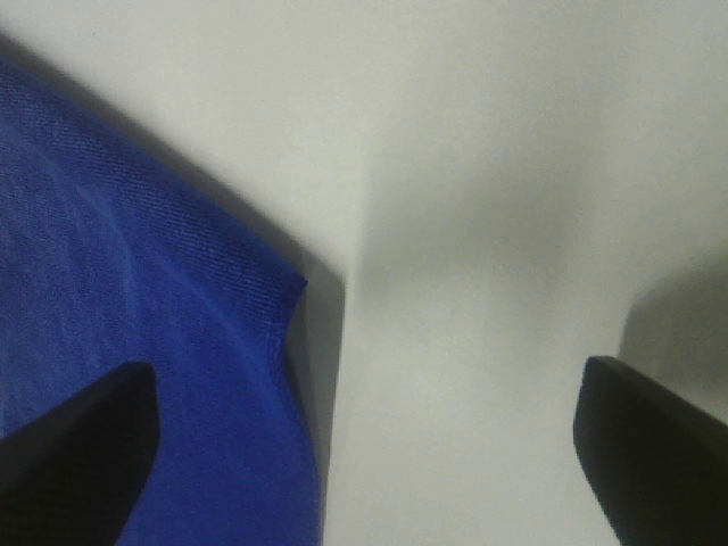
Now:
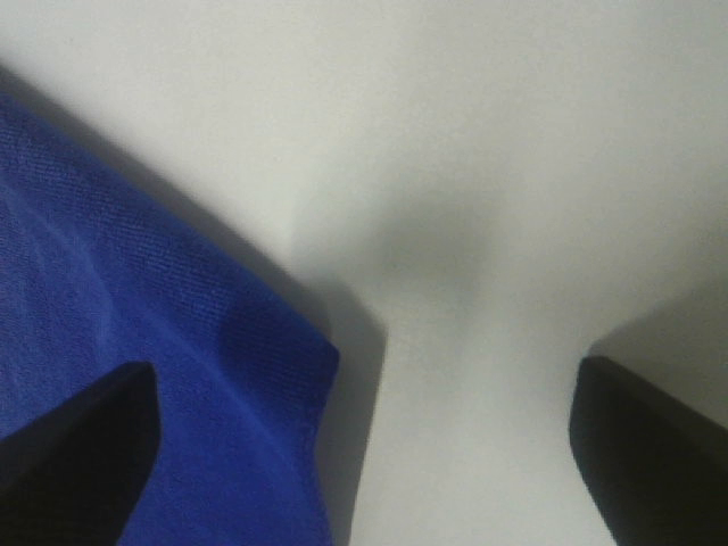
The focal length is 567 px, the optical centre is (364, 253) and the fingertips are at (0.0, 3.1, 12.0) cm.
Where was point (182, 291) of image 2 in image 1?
[177, 233]
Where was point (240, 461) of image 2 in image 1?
[237, 385]
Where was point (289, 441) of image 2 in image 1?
[262, 354]
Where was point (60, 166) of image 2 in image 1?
[84, 136]
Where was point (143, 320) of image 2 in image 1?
[155, 264]
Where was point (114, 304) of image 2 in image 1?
[131, 252]
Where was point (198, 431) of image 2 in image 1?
[203, 361]
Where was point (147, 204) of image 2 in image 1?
[151, 164]
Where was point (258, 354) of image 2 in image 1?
[237, 281]
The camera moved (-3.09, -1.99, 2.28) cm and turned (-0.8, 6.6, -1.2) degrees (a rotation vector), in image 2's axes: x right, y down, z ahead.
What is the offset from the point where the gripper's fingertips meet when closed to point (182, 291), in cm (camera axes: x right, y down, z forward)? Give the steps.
Same point in image 1: (177, 233)
Lens distortion: small
With the camera's turn undone = (177, 233) rotated by (0.8, -6.6, 1.2) degrees = (102, 219)
Shift in x = 102 - 182 = -80 px
Pixels from centre = 102 - 364 = -262 px
Depth = (focal length · move right - pixels from centre · move ahead) / shift = (567 · (-3.09) - (-262) · 2.28) / (-80) = (-1752.03 - (-597.36)) / (-80) = -1154.67 / (-80) = 14.4 cm
Right of the camera = (x - centre x) · depth / focal length = (182 - 364) · 14.4 / 567 = -4.6 cm
Down from the camera = (y - centre y) · depth / focal length = (291 - 253) · 14.4 / 567 = 1.0 cm
From the fingertips = (right, down, depth) - fingertips = (-4.6, 1.0, 14.4) - (0.0, 3.1, 12.0) = (-4.6, -2.1, 2.4) cm
Would closing now pinch that exact spot? no
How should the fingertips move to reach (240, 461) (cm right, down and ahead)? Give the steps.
Same point in image 1: (237, 385)
Lens distortion: small
With the camera's turn undone = (237, 385) rotated by (0.8, -6.6, 1.2) degrees = (164, 378)
Shift in y = 378 - 461 = -83 px
Pixels from centre = 378 - 253 = 125 px
Depth = (focal length · move down - pixels from centre · move ahead) / shift = (567 · (-1.99) - 125 · 2.28) / (-83) = (-1128.33 - 285) / (-83) = -1413.33 / (-83) = 17.0 cm
Right of the camera = (x - centre x) · depth / focal length = (240 - 364) · 17.0 / 567 = -3.7 cm
Down from the camera = (y - centre y) · depth / focal length = (461 - 253) · 17.0 / 567 = 6.2 cm
From the fingertips = (right, down, depth) - fingertips = (-3.7, 6.2, 17.0) - (0.0, 3.1, 12.0) = (-3.7, 3.1, 5.0) cm
Would closing now pinch that exact spot? no
